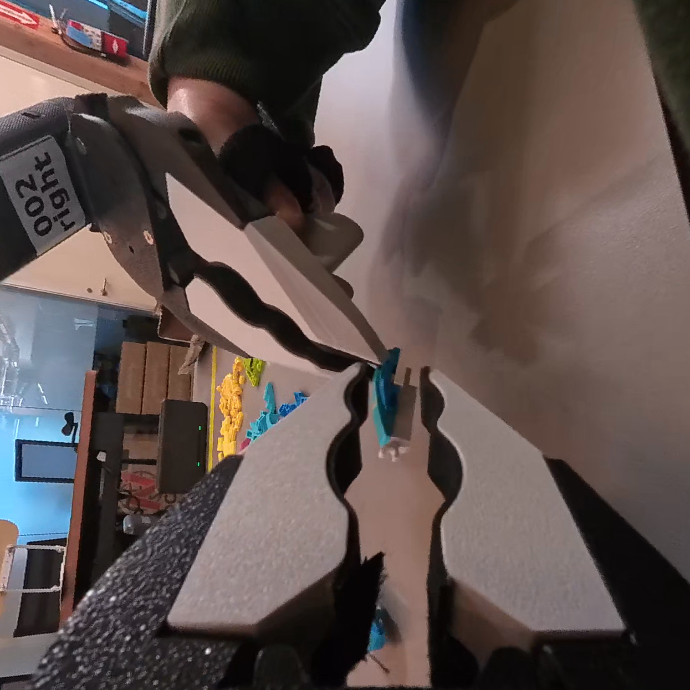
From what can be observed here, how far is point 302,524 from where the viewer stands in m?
0.076

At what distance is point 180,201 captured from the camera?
0.183 meters

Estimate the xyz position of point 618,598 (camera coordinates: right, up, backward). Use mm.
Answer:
(41, -38, -58)

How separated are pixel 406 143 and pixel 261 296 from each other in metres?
0.136

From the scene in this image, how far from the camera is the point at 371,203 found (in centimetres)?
28.3

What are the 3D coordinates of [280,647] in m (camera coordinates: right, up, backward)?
(-0.009, -0.041, -0.056)

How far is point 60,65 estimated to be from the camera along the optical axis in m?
3.376

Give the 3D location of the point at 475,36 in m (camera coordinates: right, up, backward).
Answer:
(0.060, 0.131, -0.215)

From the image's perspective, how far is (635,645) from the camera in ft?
0.169

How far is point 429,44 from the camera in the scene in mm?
251

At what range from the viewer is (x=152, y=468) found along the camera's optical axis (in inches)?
152.91

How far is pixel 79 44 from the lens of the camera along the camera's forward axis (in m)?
3.290

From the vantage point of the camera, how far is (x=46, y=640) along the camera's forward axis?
272.4 centimetres
